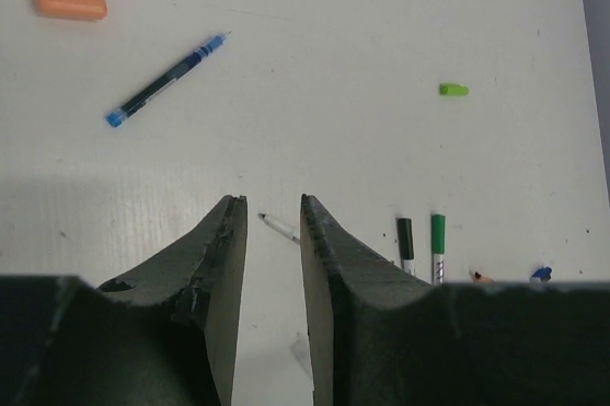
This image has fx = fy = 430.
Input: Camera's view: is rightward or leftward the way to push the light green cap at x=453, y=89 so it ends up touching the dark blue pen at x=167, y=81?
Output: Leftward.
Input: If the image were flipped left-to-right, on which side of the dark blue pen at x=167, y=81 would the light green cap at x=453, y=89 be, left or right?
Output: Left.
Input: Suppose the black-capped pen at x=403, y=241 were carried across to the other side of the gripper. Would the gripper then be to the right of it, as the camera sees it?
Output: Yes.
Input: If the screen darkens row by row starting at the bottom, which of the dark blue pen at x=167, y=81 or the black-capped pen at x=403, y=241 goes dark first?
Output: The black-capped pen.
